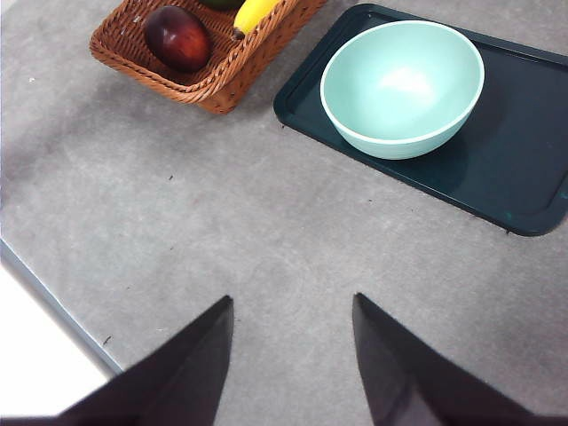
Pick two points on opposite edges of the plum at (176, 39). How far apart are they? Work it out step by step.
Physical span: about 5.8 cm
Endpoints: (158, 59), (198, 18)
Apparent span = sqrt((198 - 158)^2 + (59 - 18)^2) = 57 px
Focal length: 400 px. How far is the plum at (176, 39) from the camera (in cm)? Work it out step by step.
Distance = focal length * physical span / apparent span = 400 * 5.8 / 57 = 40.7 cm
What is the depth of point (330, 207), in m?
0.339
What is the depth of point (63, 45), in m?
0.548
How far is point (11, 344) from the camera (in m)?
0.361
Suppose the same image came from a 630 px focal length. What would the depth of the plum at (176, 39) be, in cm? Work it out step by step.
Distance = focal length * physical span / apparent span = 630 * 5.8 / 57 = 64.1 cm
